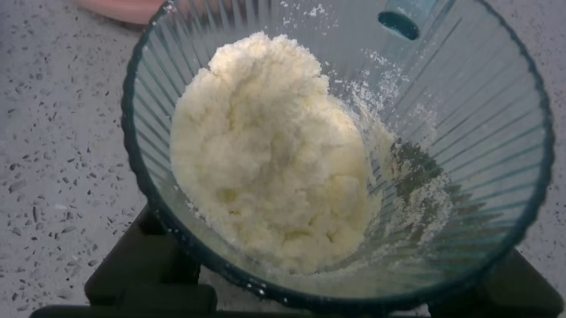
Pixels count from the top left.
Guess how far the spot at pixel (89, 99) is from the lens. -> 16.4 centimeters.
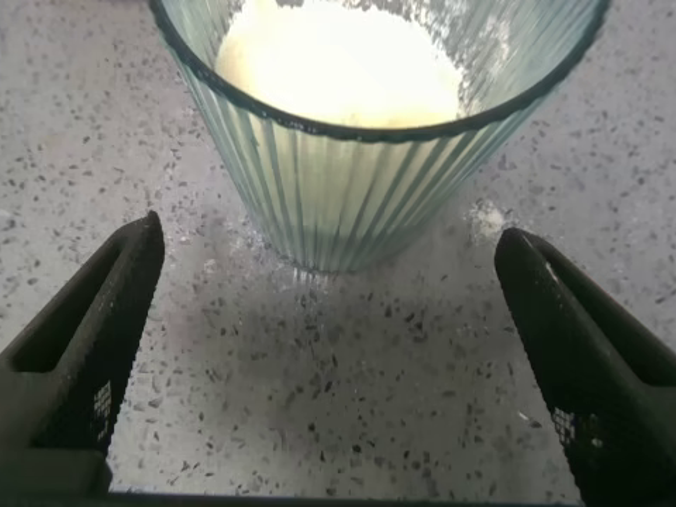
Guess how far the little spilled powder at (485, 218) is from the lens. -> 18.8 centimeters.
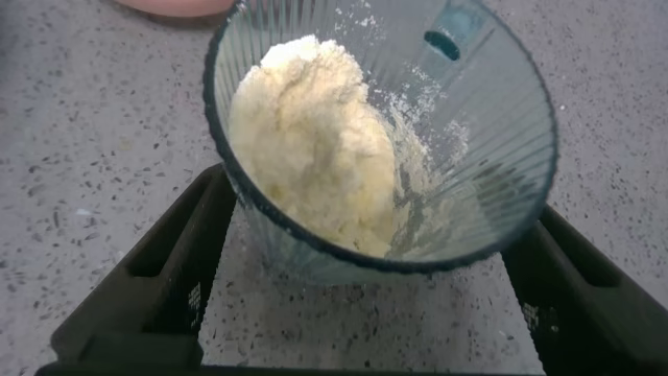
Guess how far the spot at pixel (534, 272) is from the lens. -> 9.1 centimeters.
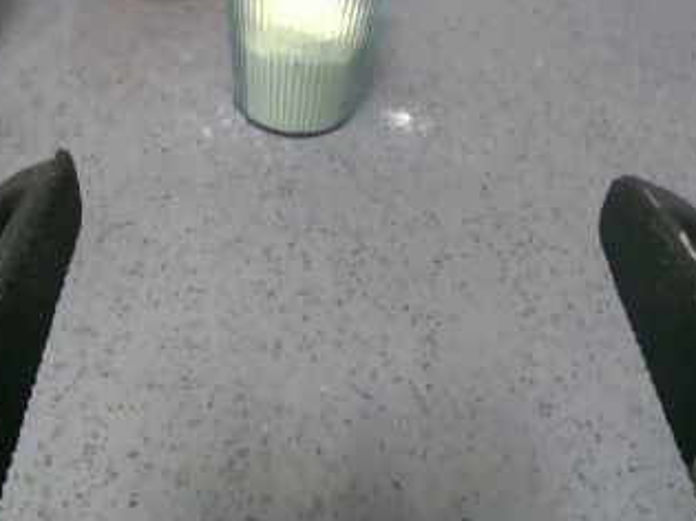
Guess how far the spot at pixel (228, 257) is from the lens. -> 33.4 centimeters.
